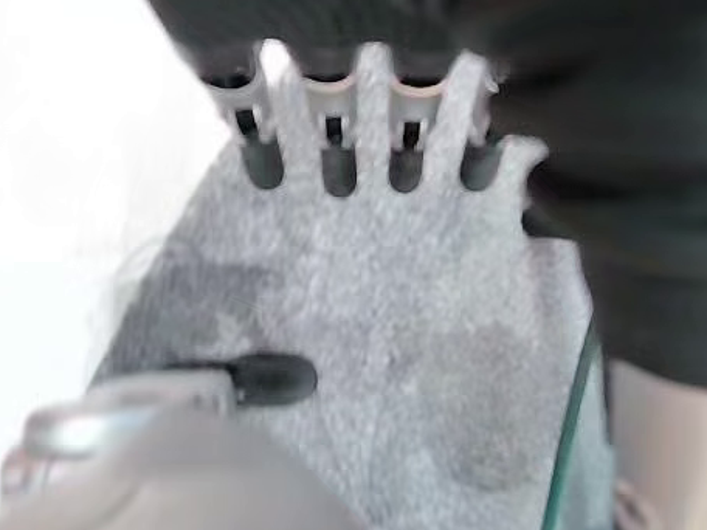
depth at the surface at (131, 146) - 65.2 centimeters
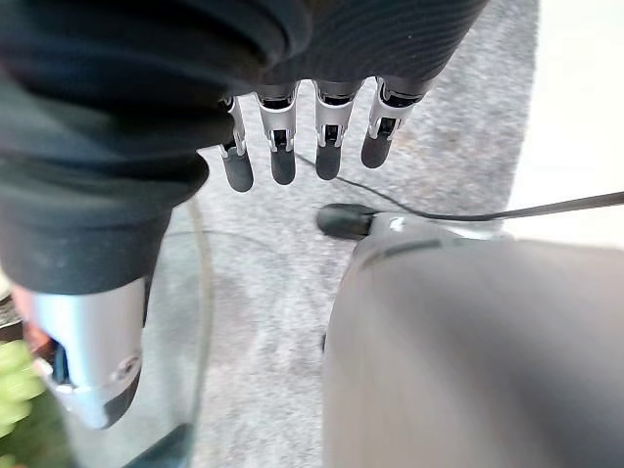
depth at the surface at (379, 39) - 7.0 centimeters
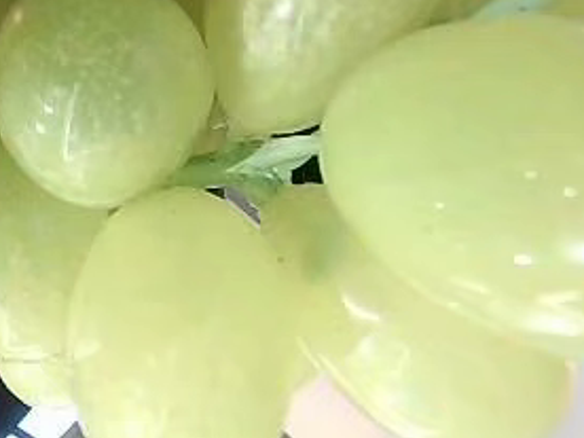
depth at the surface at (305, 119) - 7.6 centimeters
